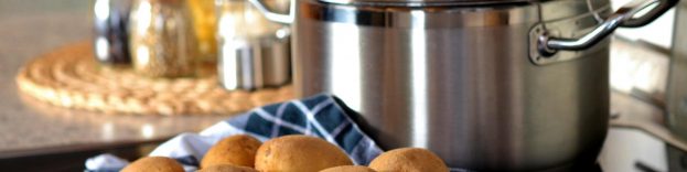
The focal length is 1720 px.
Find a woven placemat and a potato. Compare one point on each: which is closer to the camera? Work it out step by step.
Woven placemat: at (129, 88), depth ≈ 173.3 cm
Potato: at (233, 151), depth ≈ 127.0 cm
Depths: 127.0 < 173.3
Answer: potato
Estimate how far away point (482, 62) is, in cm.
128.5
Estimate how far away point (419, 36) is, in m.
1.282
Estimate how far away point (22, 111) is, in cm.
168.8
